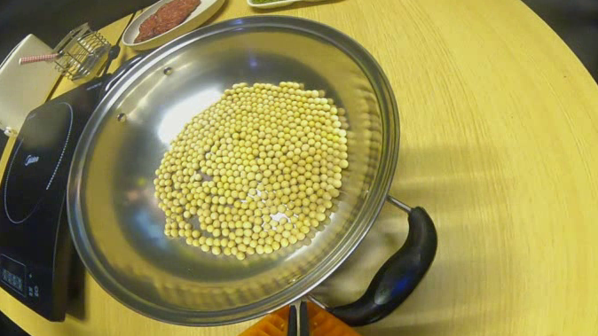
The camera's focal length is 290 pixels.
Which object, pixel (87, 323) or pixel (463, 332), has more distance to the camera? Pixel (87, 323)
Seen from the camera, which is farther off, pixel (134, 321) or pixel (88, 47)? Pixel (88, 47)
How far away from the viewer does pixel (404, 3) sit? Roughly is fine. 321 mm
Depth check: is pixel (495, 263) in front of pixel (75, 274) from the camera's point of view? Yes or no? Yes
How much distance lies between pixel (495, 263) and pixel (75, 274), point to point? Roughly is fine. 409 mm
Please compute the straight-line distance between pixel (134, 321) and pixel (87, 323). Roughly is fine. 84 mm
